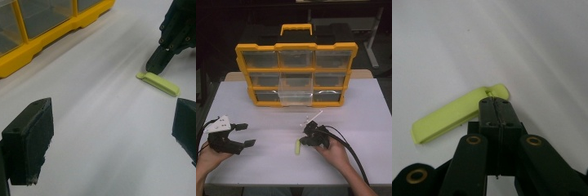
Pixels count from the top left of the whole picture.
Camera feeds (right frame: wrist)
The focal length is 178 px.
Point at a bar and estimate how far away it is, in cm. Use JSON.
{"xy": [453, 113], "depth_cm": 10.8}
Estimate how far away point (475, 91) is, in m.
0.110
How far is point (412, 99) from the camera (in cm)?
13.1
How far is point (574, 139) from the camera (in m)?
0.106
